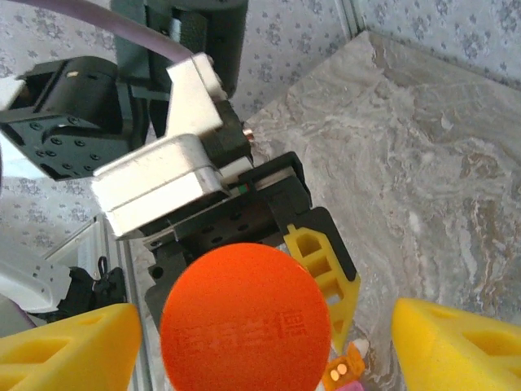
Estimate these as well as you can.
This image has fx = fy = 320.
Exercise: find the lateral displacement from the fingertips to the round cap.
Probably 0.6 centimetres left.

